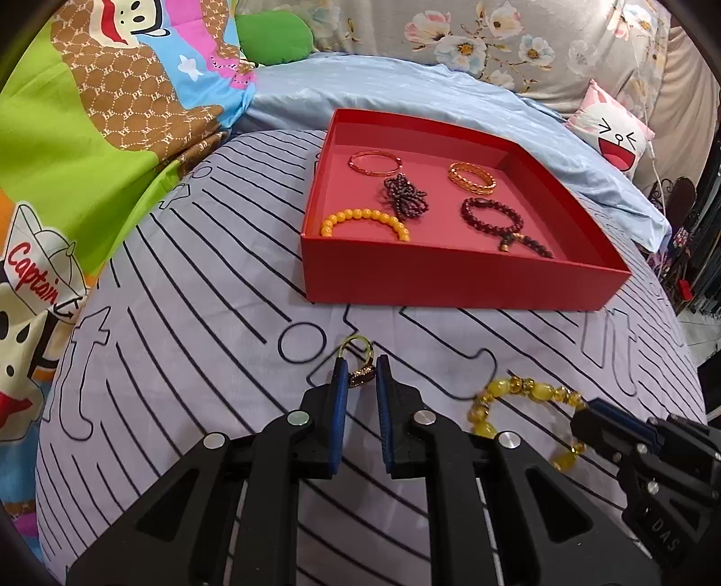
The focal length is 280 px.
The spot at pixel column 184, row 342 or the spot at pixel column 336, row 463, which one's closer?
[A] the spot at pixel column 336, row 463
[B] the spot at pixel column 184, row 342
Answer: A
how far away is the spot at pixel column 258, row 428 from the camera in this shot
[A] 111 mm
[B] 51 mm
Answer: A
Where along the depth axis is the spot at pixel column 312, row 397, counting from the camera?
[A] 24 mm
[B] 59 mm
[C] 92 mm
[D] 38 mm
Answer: C
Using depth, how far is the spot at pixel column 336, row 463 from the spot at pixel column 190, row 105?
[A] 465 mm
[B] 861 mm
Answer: A
